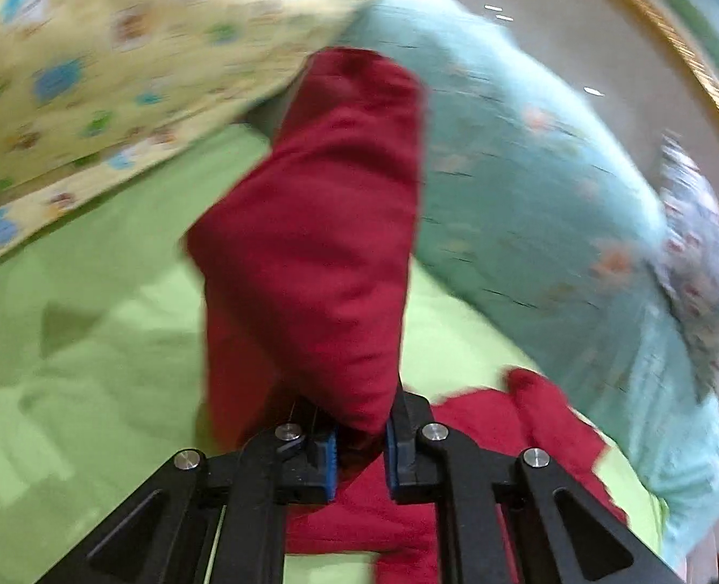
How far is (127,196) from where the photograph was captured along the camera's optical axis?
0.265 metres

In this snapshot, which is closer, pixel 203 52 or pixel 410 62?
pixel 203 52

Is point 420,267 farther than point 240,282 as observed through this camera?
Yes

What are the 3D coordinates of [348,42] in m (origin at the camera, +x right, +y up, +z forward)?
(-0.017, 0.350, 0.373)

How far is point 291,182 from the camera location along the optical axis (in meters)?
0.075

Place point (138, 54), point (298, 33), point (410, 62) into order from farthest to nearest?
point (410, 62) > point (298, 33) > point (138, 54)

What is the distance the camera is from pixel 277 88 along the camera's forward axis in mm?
332

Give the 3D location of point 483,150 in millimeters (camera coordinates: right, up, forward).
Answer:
(163, 185, 388)

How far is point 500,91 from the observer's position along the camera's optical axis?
0.349 meters

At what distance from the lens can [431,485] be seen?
0.215 ft

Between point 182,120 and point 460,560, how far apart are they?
13.39 inches

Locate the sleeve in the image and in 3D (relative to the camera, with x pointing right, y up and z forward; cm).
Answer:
(323, 232), at (-0.8, 1.4, 7.6)

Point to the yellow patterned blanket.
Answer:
(81,76)

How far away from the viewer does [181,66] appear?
17.6 cm

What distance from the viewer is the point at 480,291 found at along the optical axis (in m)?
0.482

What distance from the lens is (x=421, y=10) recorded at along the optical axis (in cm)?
33.7

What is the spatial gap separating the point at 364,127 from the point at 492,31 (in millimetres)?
455

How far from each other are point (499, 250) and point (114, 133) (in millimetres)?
468

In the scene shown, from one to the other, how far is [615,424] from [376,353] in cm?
71.2
